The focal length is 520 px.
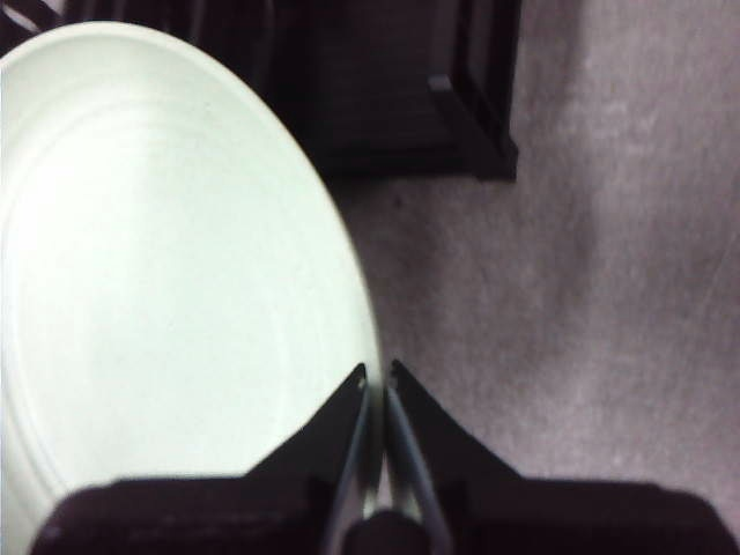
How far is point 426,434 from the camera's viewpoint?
0.093 meters

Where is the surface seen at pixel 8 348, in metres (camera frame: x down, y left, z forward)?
(0.028, 0.145, 0.204)

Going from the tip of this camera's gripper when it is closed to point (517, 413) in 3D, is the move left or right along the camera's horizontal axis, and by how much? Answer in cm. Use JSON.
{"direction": "right", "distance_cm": 5.5}

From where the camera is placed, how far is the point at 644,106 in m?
0.203

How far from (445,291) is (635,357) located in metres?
0.078

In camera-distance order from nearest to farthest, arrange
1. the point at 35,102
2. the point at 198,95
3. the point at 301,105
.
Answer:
the point at 198,95
the point at 35,102
the point at 301,105

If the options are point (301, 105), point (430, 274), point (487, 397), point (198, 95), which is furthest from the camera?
point (301, 105)

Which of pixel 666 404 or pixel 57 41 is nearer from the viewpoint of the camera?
pixel 57 41

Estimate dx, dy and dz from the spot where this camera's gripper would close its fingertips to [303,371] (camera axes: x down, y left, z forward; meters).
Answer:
(0.002, 0.022, 0.018)

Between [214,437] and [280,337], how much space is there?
4.5cm

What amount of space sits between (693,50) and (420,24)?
0.117 m

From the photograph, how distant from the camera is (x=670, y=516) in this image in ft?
0.177

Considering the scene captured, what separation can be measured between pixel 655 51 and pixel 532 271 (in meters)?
0.097

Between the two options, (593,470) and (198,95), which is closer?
(198,95)

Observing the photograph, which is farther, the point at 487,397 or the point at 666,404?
the point at 487,397

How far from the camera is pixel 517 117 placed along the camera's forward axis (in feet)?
0.741

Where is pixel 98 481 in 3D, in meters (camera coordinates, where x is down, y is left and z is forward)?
(0.076, 0.103, 0.192)

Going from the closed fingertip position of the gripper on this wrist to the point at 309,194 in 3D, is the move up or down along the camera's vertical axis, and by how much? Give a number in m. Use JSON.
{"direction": "up", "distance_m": 0.047}

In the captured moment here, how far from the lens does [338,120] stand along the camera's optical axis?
0.861 ft

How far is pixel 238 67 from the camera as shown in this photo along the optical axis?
0.239 m

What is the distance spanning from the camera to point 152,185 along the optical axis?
16.9 centimetres

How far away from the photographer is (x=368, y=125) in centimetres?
25.3

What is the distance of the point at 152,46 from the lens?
146mm

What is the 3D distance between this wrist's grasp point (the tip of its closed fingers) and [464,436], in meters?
0.043

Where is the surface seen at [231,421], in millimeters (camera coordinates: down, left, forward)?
(47, 47, 167)

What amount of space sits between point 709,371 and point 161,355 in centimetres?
18.7

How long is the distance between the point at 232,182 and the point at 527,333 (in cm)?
12.7
